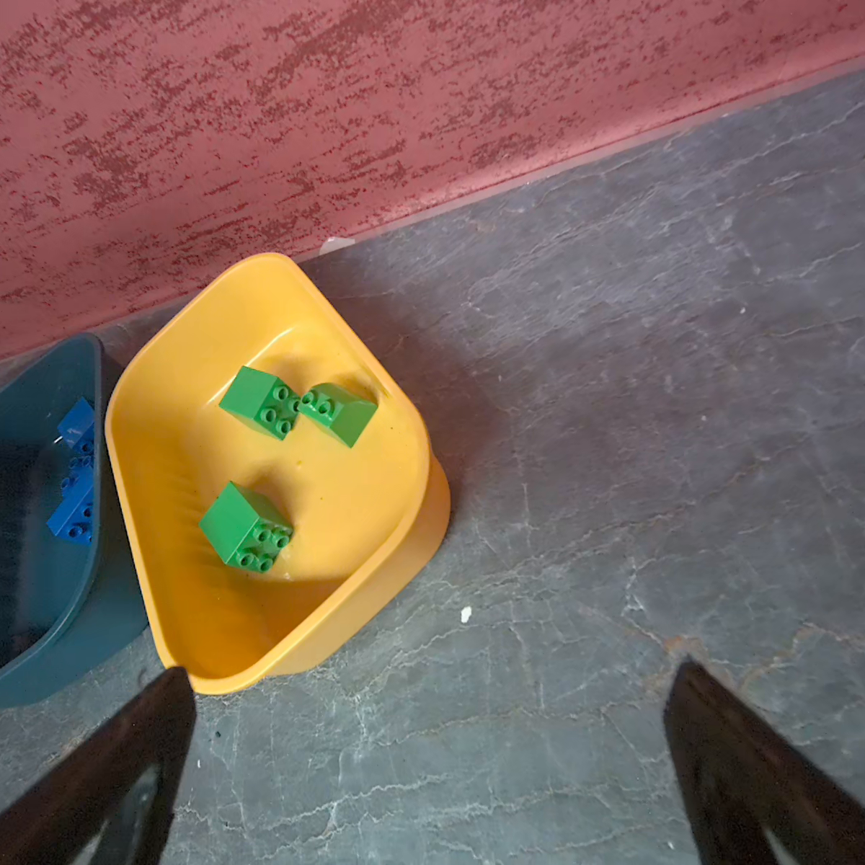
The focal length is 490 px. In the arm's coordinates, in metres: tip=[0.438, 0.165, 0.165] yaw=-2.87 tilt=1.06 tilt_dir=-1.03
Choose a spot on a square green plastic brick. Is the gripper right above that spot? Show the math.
Square green plastic brick: pixel (246, 527)
Where the gripper would land: (564, 712)
Error right in the image ≈ -0.160 m
Error up in the image ≈ 0.088 m
Image right, in the arm's axes = (cos(yaw), sin(yaw)) = (cos(-2.87), sin(-2.87)) = (-0.963, -0.268)
Image up, in the arm's axes = (-sin(yaw), cos(yaw)) = (0.268, -0.963)
Move = error right * image right + error up * image up = -0.160 * (-0.963, -0.268) + 0.088 * (0.268, -0.963) = (0.178, -0.042) m
New position = tip + move = (0.438, 0.165) + (0.178, -0.042) = (0.616, 0.123) m
Distance to move = sqrt(0.178^2 + (-0.042)^2) = 0.183 m
Lined up (within 0.02 m)? 0.183 >= 0.02, so no
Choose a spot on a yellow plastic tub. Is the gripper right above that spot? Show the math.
Yellow plastic tub: pixel (241, 626)
Where the gripper would land: (564, 712)
Error right in the image ≈ -0.171 m
Error up in the image ≈ 0.041 m
Image right, in the arm's axes = (cos(yaw), sin(yaw)) = (cos(-2.87), sin(-2.87)) = (-0.963, -0.268)
Image up, in the arm's axes = (-sin(yaw), cos(yaw)) = (0.268, -0.963)
Move = error right * image right + error up * image up = -0.171 * (-0.963, -0.268) + 0.041 * (0.268, -0.963) = (0.176, 0.006) m
New position = tip + move = (0.438, 0.165) + (0.176, 0.006) = (0.614, 0.171) m
Distance to move = sqrt(0.176^2 + 0.006^2) = 0.176 m
Lined up (within 0.02 m)? 0.176 >= 0.02, so no
